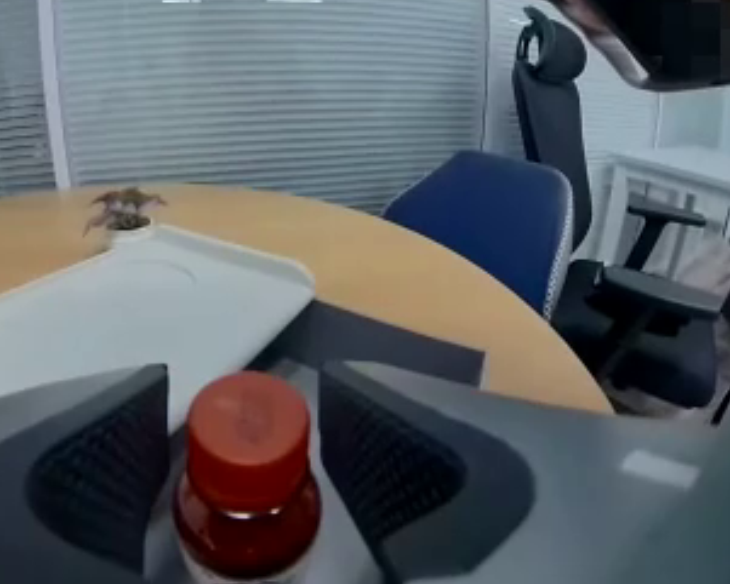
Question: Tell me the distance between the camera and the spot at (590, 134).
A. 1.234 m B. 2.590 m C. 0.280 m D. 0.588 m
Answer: A

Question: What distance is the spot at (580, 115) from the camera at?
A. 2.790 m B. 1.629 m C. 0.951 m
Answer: C

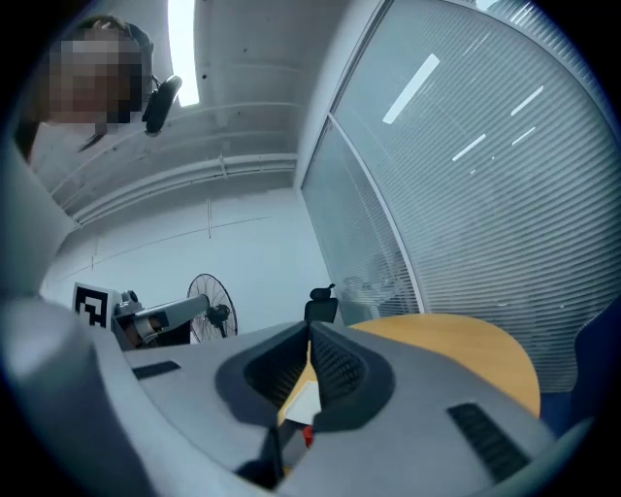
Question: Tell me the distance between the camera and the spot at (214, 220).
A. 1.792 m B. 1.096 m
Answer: A

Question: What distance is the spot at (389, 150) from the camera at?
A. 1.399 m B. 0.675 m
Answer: B

